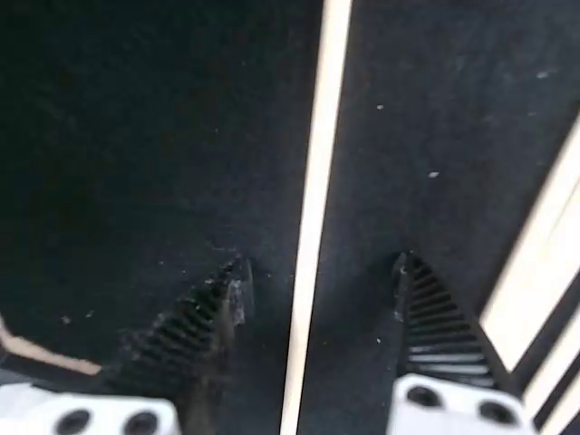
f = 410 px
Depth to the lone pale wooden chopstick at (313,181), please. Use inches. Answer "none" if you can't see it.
4.5 in
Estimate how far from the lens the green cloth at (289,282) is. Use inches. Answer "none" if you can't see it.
none
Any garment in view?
nope
